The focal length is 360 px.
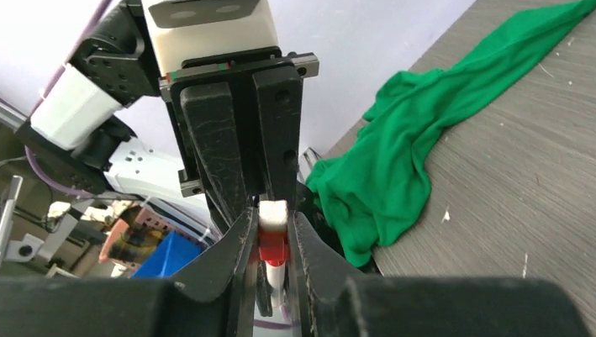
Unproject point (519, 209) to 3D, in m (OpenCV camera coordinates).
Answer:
(0.206, 0.038, 0.345)

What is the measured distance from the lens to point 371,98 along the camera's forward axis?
29.18 inches

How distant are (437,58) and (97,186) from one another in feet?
1.759

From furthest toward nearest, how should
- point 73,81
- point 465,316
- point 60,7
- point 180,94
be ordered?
1. point 60,7
2. point 73,81
3. point 180,94
4. point 465,316

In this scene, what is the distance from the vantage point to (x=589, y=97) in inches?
14.20

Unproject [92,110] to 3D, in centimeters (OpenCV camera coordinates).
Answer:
(-19.5, -5.5, 33.4)

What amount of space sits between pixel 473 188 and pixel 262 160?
0.297 metres

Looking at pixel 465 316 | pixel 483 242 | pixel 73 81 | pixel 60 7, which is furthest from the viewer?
pixel 60 7

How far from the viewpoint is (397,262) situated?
417 mm

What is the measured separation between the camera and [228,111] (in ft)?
0.545

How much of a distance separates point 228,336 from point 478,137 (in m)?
0.440

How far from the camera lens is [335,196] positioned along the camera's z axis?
0.478m

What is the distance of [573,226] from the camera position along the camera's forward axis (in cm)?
30.4

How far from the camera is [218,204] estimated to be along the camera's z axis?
0.187m

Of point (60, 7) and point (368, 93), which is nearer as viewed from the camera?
point (60, 7)

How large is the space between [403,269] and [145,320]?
40.5 centimetres

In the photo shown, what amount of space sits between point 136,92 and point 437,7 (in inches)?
24.00

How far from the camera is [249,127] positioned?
18.2cm

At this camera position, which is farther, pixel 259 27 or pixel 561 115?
pixel 561 115

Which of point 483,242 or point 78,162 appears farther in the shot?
point 78,162

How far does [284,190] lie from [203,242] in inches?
25.88

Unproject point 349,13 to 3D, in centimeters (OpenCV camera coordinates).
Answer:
(9.1, -27.9, 66.2)

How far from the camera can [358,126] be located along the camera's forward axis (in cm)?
67.0
